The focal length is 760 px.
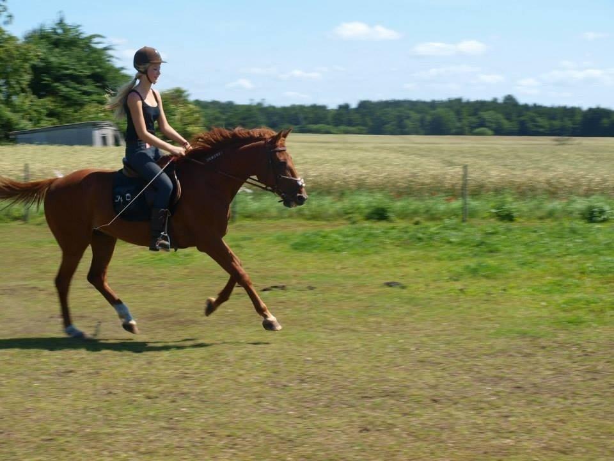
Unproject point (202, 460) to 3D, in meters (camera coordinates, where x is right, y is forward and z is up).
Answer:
(-0.60, 4.32, -1.31)

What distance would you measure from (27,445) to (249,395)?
62.5 inches

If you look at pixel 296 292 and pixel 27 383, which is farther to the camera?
pixel 296 292

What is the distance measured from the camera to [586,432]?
15.6 ft

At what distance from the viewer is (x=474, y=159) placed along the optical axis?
4044 cm

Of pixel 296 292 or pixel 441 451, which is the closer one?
pixel 441 451

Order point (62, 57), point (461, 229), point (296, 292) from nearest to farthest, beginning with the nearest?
point (296, 292)
point (461, 229)
point (62, 57)

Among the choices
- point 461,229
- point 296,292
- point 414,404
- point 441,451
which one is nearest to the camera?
point 441,451

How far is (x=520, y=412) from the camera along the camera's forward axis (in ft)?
16.9

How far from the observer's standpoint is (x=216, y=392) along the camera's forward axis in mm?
5578

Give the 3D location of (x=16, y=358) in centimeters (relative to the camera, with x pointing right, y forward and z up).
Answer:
(-256, 666, -113)

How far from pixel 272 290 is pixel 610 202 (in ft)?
39.1

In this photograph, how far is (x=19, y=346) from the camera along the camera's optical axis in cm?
719

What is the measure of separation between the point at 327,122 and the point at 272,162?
61.4 meters

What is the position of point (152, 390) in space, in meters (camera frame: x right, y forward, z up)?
(-1.15, 5.66, -1.19)

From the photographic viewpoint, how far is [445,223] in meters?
16.3

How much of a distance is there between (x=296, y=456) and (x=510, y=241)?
10.3 m

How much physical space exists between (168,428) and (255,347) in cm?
221

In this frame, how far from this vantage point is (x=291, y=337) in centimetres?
746

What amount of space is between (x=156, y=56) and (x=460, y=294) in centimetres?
488

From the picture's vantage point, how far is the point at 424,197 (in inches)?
814

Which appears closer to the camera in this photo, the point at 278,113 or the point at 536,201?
the point at 536,201

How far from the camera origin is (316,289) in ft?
33.5
